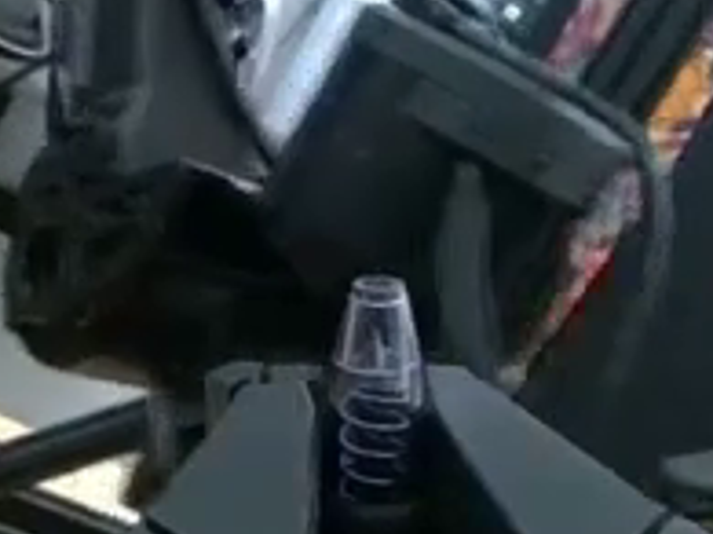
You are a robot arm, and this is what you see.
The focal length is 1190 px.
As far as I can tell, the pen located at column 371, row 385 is 97 millimeters from the camera.
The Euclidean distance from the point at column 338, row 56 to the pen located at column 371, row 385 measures 187 millimeters.
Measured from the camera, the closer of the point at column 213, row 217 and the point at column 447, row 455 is the point at column 447, row 455.
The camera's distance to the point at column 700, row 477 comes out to 209 millimeters.
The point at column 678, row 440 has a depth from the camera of 3396 millimeters.
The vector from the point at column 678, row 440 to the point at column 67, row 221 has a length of 3266 millimeters.
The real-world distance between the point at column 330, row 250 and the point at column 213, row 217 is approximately 39 millimeters.
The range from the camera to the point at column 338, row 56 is 275 millimeters.
